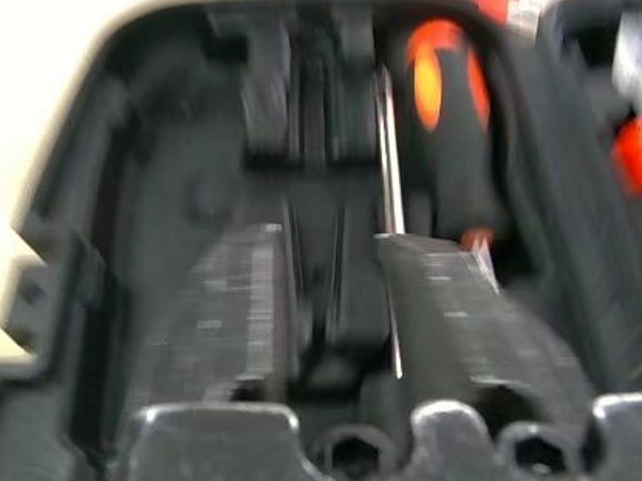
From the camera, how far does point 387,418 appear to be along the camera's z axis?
11.7cm

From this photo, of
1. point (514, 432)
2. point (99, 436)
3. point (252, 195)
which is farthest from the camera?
point (252, 195)

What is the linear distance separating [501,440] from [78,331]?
4.13 inches

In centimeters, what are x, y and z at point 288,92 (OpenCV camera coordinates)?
(-1.0, -4.5, 18.4)

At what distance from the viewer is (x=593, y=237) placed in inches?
5.57

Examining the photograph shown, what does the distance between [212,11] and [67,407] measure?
13.5 cm

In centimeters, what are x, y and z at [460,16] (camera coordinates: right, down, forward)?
(4.5, -7.2, 19.7)

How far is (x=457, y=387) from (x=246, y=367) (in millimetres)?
24

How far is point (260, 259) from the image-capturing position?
0.086 metres

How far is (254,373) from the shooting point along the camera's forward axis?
0.067m

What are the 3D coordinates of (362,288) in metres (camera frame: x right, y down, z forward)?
(0.009, 0.011, 0.139)

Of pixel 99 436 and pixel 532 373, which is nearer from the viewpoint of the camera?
pixel 532 373

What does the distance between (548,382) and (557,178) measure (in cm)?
9.4

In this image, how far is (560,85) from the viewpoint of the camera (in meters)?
0.172

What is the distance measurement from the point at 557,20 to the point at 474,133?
5.8cm

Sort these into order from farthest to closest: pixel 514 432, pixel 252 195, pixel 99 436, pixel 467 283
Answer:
pixel 252 195, pixel 99 436, pixel 467 283, pixel 514 432

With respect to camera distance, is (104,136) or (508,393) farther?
(104,136)

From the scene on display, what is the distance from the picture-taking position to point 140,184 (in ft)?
0.575

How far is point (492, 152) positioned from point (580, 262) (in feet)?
0.138

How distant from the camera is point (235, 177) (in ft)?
0.580

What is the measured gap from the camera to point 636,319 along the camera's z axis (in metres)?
0.130

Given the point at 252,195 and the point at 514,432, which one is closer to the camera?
the point at 514,432

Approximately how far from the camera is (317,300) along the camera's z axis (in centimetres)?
14.2
